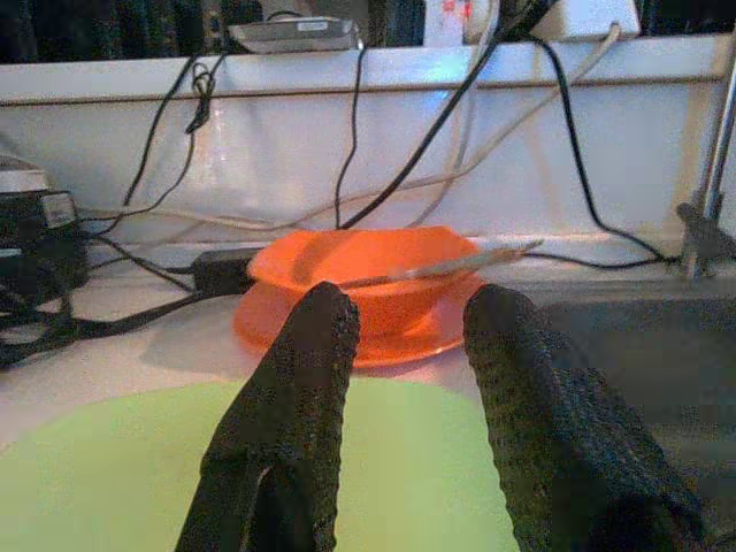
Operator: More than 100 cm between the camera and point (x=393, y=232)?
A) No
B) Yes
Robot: A
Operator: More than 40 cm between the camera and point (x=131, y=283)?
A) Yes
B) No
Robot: A
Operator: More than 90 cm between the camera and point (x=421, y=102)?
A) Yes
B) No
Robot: B
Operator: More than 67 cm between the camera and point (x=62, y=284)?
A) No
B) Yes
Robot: A
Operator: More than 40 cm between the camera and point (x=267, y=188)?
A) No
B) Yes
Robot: B
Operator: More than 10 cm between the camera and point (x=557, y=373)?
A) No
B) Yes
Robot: A
